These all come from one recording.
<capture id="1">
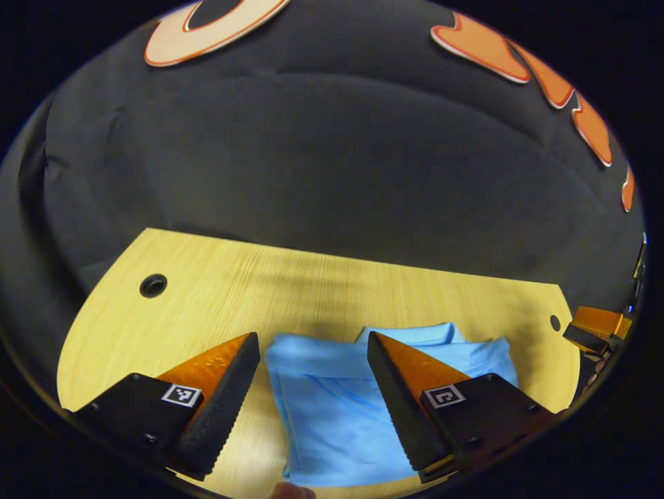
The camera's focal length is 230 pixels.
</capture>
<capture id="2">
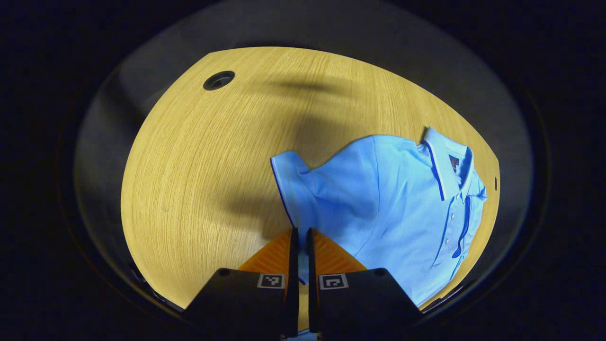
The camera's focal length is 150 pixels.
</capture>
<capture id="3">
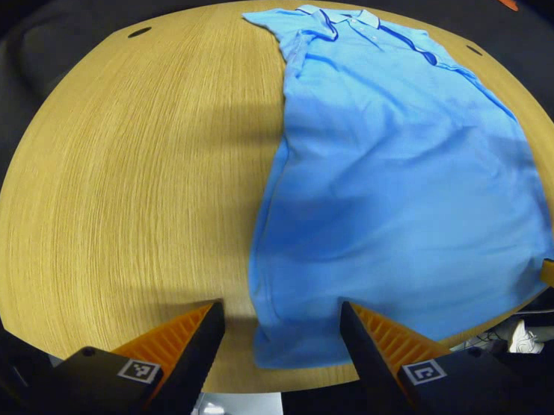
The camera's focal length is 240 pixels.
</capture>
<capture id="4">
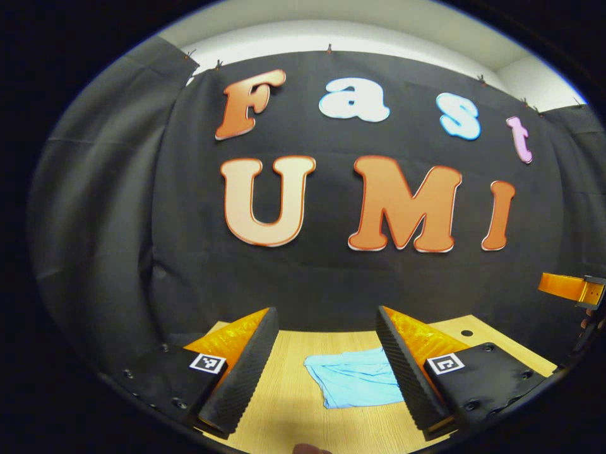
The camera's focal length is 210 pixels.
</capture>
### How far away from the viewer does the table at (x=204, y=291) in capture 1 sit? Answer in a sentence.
From the lens, the table at (x=204, y=291) in capture 1 is about 0.312 m away.

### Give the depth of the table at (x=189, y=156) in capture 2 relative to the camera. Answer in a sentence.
From the lens, the table at (x=189, y=156) in capture 2 is about 0.153 m away.

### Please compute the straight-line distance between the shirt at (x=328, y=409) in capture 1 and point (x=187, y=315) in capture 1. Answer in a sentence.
A string stretched from the shirt at (x=328, y=409) in capture 1 to point (x=187, y=315) in capture 1 would measure 0.250 m.

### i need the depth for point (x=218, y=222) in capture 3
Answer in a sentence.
The depth of point (x=218, y=222) in capture 3 is 0.160 m.

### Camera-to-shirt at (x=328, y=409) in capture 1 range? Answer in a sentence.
The estimated depth of the shirt at (x=328, y=409) in capture 1 from the camera is 0.195 m.

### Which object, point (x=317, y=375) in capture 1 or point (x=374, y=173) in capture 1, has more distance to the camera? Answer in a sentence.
Seen from the camera, of point (x=317, y=375) in capture 1 and point (x=374, y=173) in capture 1 the further one is point (x=374, y=173) in capture 1.

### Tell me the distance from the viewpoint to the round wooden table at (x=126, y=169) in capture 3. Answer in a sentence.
The range from the camera to the round wooden table at (x=126, y=169) in capture 3 is 0.175 m.

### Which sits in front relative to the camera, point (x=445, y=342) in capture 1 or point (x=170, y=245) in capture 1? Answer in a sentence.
For point (x=445, y=342) in capture 1 versus point (x=170, y=245) in capture 1, closer to the camera is point (x=445, y=342) in capture 1.

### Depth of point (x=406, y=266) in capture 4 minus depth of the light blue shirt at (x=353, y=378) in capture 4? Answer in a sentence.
Depth-wise, point (x=406, y=266) in capture 4 exceeds the light blue shirt at (x=353, y=378) in capture 4 by 0.212 m.

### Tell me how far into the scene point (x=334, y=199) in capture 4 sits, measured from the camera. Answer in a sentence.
Point (x=334, y=199) in capture 4 is at a depth of 0.623 m.

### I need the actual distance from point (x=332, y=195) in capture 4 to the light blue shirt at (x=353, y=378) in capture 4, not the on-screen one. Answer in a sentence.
In the real scene, point (x=332, y=195) in capture 4 and the light blue shirt at (x=353, y=378) in capture 4 are separated by 0.647 m, point to point.

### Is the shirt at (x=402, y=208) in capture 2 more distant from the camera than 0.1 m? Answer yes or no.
yes

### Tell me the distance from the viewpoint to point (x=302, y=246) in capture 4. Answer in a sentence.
Measured from the camera, point (x=302, y=246) in capture 4 is 0.656 m away.

